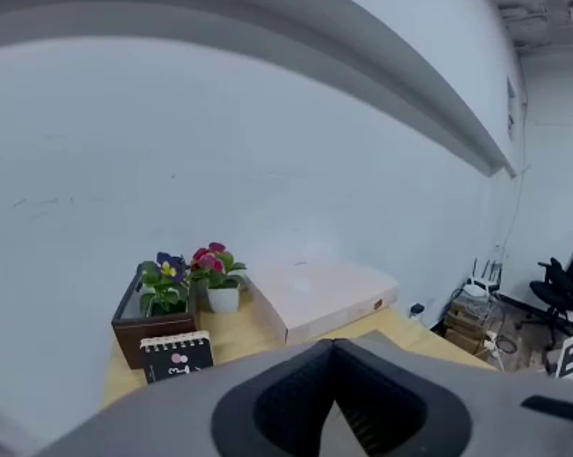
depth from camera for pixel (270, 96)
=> Depth: 0.483 m.
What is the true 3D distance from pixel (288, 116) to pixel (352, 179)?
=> Somewhere around 0.275 m.
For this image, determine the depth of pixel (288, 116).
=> It's roughly 0.514 m from the lens.
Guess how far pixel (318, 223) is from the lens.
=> The camera is 0.621 m from pixel (318, 223).
